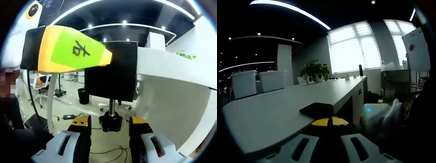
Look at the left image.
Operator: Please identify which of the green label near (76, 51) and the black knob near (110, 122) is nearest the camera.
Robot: The green label
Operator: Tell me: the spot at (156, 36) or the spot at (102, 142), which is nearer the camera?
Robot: The spot at (102, 142)
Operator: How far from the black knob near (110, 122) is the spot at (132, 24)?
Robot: Approx. 327.7 centimetres
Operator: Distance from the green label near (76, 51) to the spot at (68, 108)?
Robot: Approx. 140.2 centimetres
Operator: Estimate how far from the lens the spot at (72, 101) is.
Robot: Approx. 137.4 centimetres
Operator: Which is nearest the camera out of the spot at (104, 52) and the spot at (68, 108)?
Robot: The spot at (104, 52)
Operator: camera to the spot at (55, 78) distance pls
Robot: Approx. 46.7 centimetres
